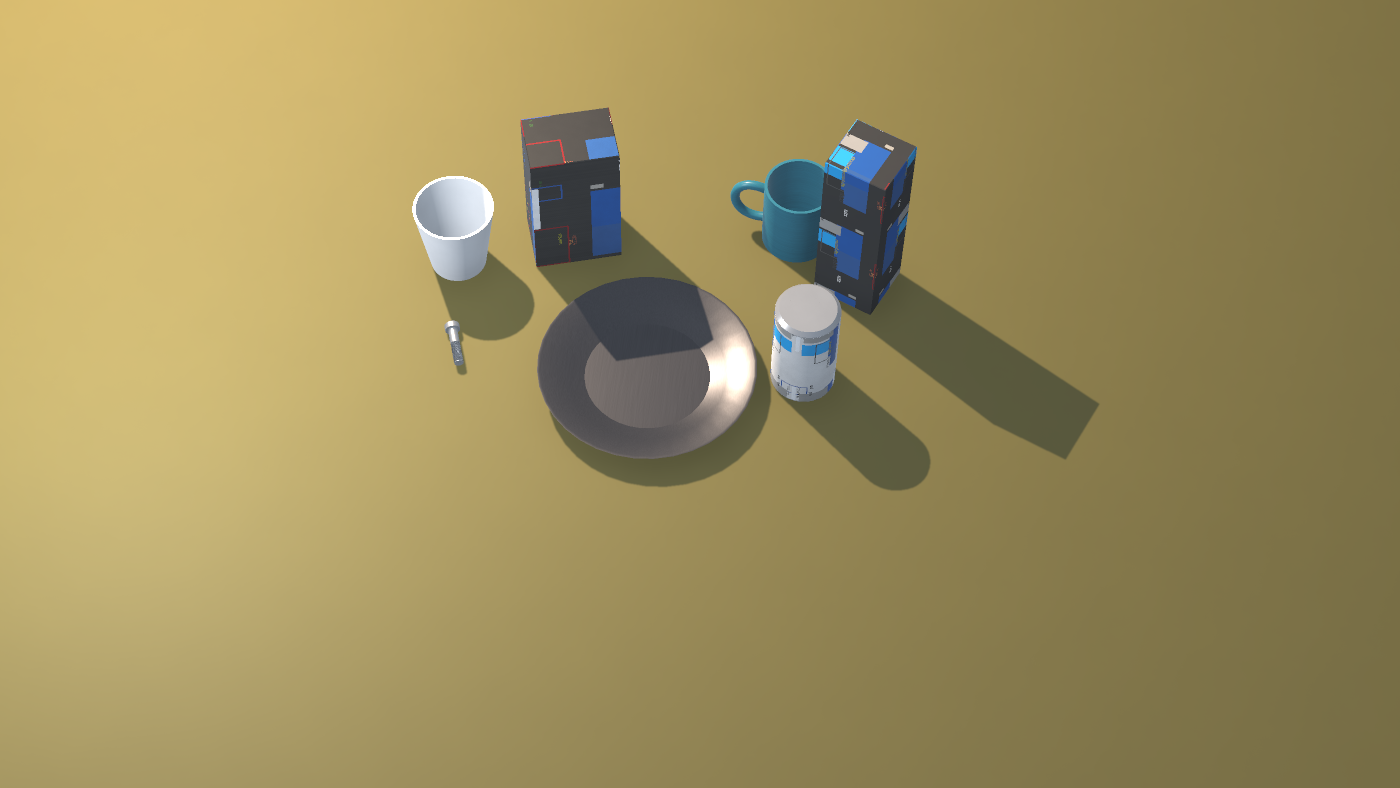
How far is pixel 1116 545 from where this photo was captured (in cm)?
245.4

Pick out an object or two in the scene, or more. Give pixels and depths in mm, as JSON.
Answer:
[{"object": "box", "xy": [572, 186], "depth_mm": 2530}, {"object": "cup", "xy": [455, 225], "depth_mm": 2636}]

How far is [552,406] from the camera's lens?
8.233 ft

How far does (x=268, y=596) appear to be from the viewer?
2408 mm

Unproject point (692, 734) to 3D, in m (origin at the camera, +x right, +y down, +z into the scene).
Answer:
(-0.007, 0.320, 2.333)

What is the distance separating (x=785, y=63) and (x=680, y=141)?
0.539ft

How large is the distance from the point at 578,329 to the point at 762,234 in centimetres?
23.2

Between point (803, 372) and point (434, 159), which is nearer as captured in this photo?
point (803, 372)

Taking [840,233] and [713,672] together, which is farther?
[840,233]

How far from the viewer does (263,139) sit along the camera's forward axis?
2723mm

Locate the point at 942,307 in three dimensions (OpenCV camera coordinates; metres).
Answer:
(0.255, -0.091, 2.611)

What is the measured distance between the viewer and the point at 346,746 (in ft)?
7.614

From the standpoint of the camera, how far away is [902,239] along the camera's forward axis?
2.579 metres

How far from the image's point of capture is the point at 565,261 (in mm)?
2633

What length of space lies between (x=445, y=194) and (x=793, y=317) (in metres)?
0.411

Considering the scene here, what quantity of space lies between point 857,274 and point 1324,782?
68.7 centimetres

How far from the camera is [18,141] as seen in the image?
2.717 metres

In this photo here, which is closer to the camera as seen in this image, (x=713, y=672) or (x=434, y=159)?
(x=713, y=672)
